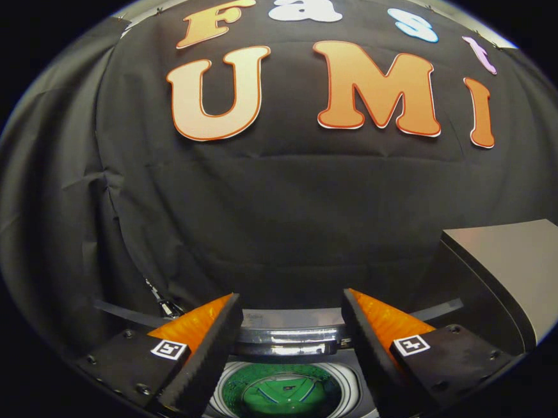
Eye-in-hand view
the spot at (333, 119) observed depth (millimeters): 454
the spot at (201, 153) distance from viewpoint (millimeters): 535
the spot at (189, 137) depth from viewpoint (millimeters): 514
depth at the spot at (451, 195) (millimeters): 481
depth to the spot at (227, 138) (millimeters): 509
